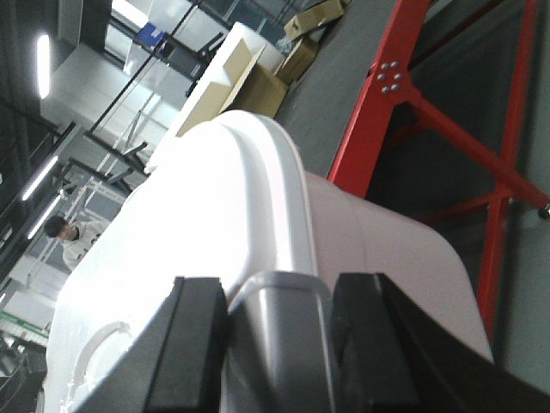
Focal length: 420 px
Seen from the camera, pixel (480, 202) lies at a depth of 137.3 cm.
The distance between the lens and the grey handle located at (280, 335) is 10.1 cm.
The estimated depth of the glossy lid located at (190, 224) from the camera is 19.4 cm.
The direct distance between pixel (487, 107) and the grey handle located at (280, 335) works out to 185.3 cm.
Out of pixel (366, 209) and pixel (461, 332), closest to the camera is pixel (366, 209).
The distance between the camera and pixel (173, 276) comes out to 18.8 cm.
The z-distance from the camera to pixel (509, 385) is 6.8 cm.
